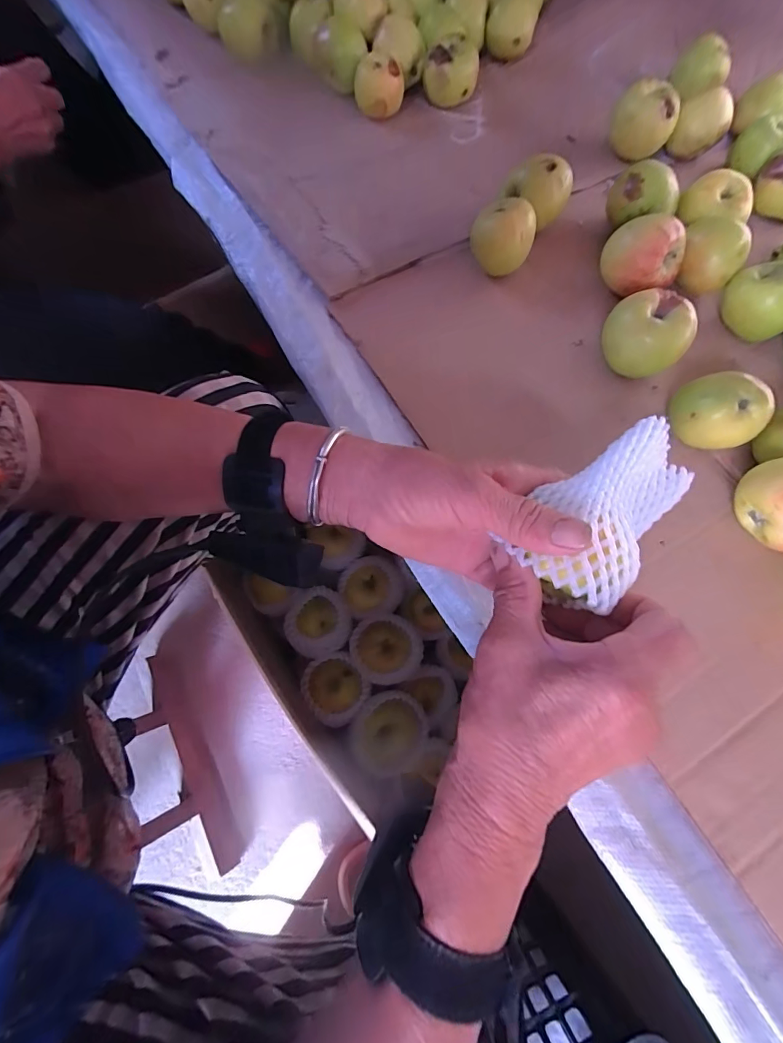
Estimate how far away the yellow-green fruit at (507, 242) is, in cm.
42.1
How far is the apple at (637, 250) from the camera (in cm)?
40.4
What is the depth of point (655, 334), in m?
0.352
